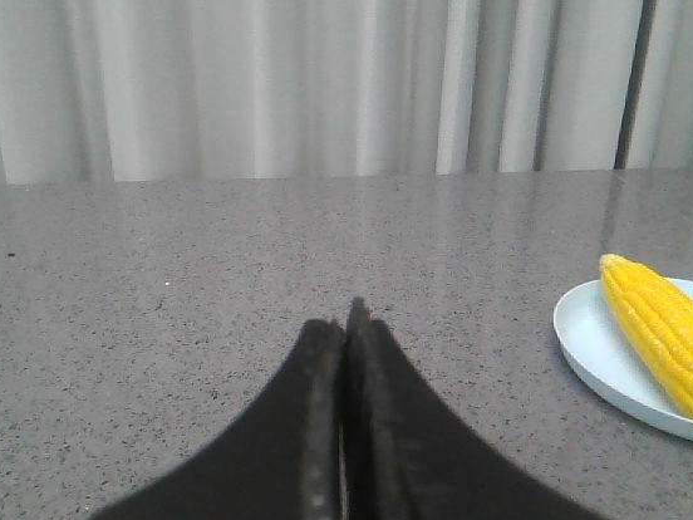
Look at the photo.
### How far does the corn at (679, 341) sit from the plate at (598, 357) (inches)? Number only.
2.4

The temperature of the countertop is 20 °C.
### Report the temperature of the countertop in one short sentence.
The countertop's temperature is 20 °C.

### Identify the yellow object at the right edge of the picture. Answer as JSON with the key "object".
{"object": "corn cob"}

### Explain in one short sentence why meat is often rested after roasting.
Resting lets the juices redistribute so the meat stays moist when it is cut.

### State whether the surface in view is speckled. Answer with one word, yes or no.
Yes

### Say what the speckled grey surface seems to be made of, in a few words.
Speckled stone or laminate

